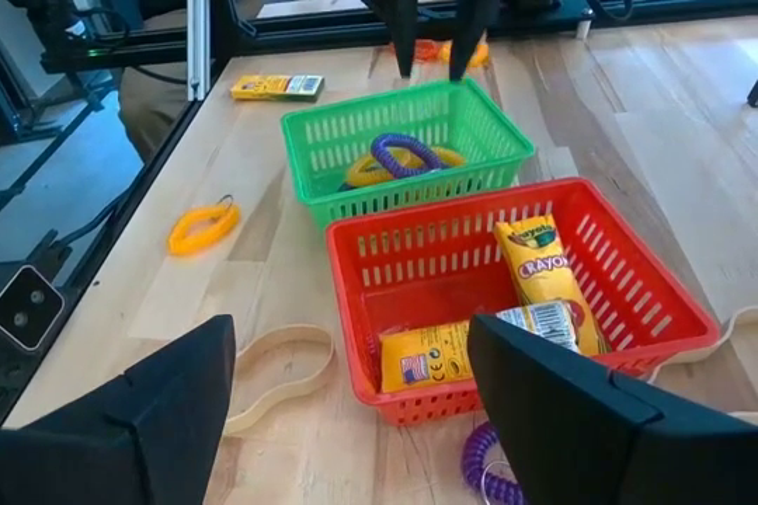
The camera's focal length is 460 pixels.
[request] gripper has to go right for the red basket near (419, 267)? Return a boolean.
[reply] true
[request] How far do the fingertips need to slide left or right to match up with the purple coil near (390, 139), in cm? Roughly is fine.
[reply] right 4 centimeters
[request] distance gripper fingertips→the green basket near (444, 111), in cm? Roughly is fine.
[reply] 30 centimeters
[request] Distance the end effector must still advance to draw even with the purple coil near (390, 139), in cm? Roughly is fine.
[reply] 24 centimeters
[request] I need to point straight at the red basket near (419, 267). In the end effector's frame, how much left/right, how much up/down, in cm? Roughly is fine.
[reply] right 5 centimeters; down 5 centimeters
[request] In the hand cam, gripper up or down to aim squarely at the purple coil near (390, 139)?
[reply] up
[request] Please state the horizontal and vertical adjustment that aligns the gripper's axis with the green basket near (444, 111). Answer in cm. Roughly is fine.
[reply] right 9 centimeters; up 3 centimeters
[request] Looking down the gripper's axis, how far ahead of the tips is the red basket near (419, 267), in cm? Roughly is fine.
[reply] 17 centimeters
